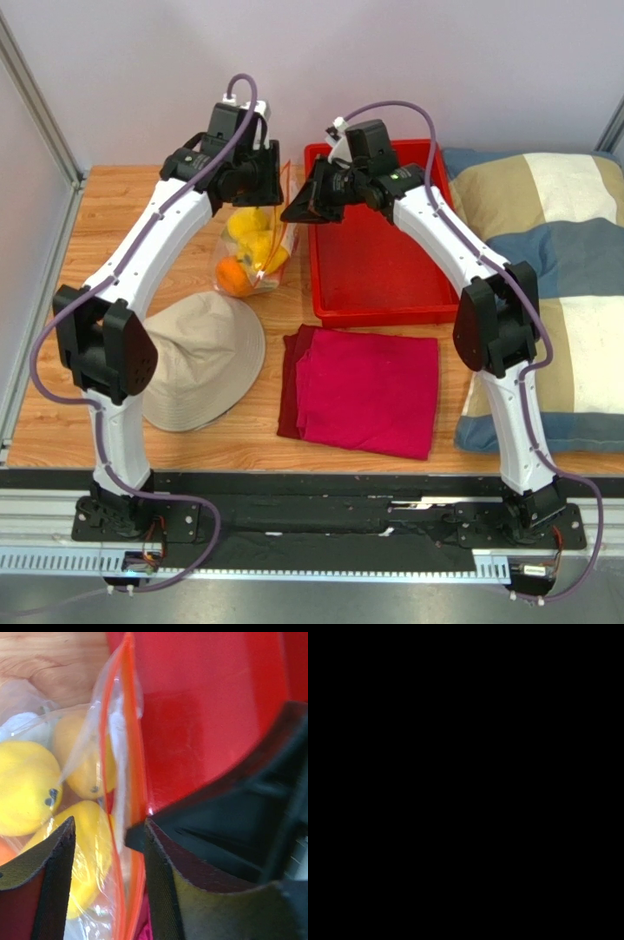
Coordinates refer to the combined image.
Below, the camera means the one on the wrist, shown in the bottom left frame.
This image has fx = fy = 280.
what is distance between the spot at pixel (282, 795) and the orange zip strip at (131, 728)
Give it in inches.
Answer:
about 3.6 inches
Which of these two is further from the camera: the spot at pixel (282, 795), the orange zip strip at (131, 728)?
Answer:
the orange zip strip at (131, 728)
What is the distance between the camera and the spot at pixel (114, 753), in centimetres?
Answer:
about 17.9 centimetres
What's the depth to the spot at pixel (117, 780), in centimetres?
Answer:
about 17.9 centimetres
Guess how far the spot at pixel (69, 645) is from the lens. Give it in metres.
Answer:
about 0.333 metres
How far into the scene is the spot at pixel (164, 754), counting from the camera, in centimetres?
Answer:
about 38.4 centimetres
